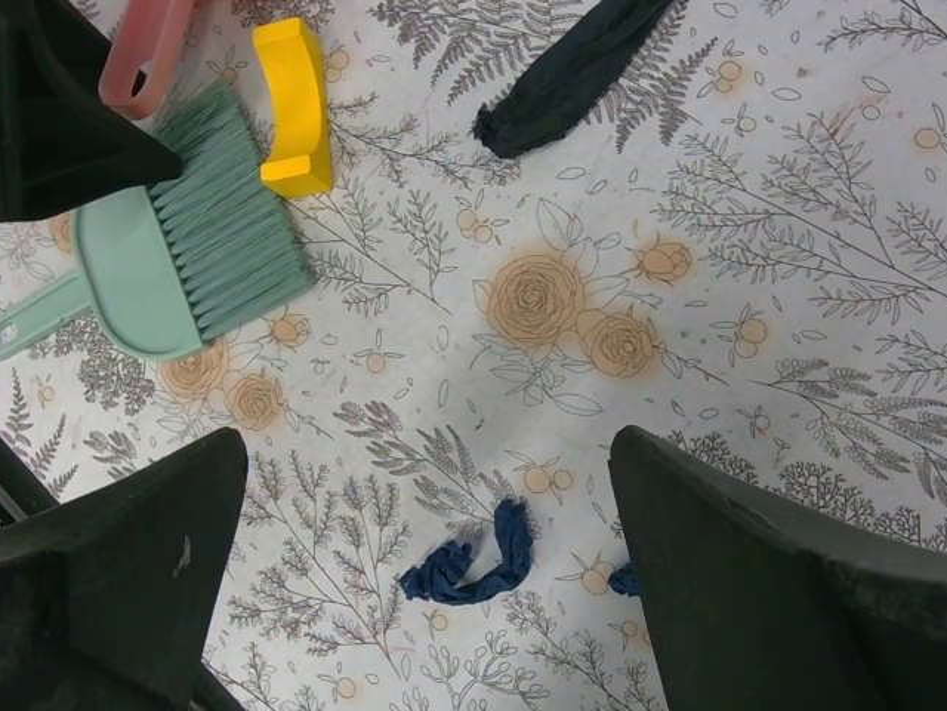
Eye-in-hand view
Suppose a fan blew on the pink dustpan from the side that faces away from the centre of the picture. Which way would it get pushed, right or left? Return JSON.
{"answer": "right"}
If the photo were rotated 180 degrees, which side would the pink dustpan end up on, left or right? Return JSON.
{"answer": "right"}
